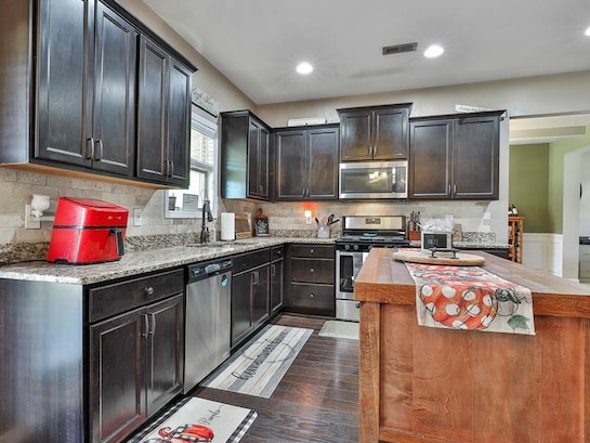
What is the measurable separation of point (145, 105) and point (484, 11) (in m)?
2.84

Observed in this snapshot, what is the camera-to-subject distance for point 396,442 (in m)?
1.51

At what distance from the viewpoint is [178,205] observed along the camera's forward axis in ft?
10.3

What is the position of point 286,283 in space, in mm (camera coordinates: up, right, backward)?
(-804, -123, -4282)

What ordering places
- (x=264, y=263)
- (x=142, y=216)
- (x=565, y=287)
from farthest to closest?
(x=264, y=263) → (x=142, y=216) → (x=565, y=287)

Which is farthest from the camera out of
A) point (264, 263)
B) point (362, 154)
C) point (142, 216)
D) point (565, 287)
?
point (362, 154)

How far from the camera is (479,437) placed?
1.44m

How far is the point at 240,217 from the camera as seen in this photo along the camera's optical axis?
4.36 metres

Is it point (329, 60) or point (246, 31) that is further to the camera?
point (329, 60)

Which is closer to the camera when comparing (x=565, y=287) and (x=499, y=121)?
(x=565, y=287)

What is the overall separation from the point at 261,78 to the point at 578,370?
3968mm

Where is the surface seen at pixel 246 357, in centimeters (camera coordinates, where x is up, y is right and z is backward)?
(-120, -44, -289)

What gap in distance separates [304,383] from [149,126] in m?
2.19

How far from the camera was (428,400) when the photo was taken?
149 centimetres

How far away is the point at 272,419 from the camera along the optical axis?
6.60 ft

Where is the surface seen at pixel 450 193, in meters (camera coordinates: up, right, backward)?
(0.35, 1.92, -4.19)

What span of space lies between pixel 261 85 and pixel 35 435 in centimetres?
408

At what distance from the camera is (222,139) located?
397cm

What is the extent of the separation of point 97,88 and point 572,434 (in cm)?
278

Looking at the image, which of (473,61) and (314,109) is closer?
(473,61)

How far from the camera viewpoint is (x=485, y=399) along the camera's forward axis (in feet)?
4.71

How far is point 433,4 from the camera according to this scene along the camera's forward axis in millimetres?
2726

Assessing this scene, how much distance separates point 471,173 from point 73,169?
414 centimetres
